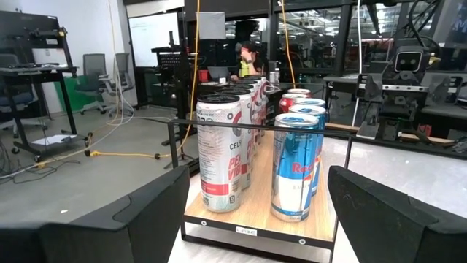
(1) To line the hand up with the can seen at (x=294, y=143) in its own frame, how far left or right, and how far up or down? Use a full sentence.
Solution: The sideways and vertical offset from the gripper's axis to the can seen at (x=294, y=143) is 5.7 centimetres to the right and 4.8 centimetres down.
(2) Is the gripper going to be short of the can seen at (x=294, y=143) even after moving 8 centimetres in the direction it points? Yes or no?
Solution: yes
